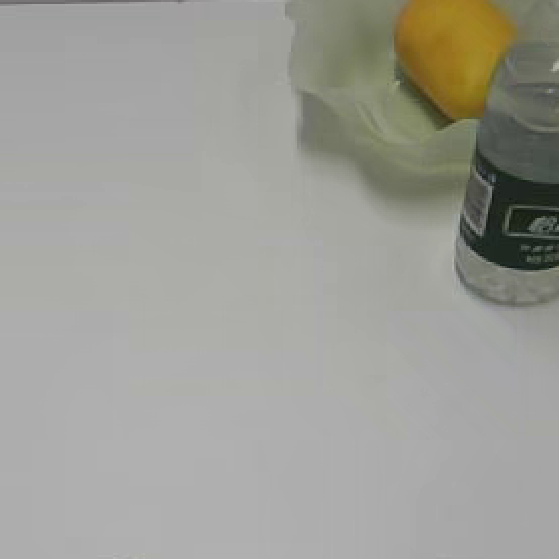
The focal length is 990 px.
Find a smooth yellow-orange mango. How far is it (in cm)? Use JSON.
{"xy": [453, 33], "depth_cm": 56.2}
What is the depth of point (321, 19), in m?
0.585
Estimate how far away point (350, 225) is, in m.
0.533
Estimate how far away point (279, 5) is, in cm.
68.3
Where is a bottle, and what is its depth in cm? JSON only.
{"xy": [555, 99], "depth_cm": 41.1}
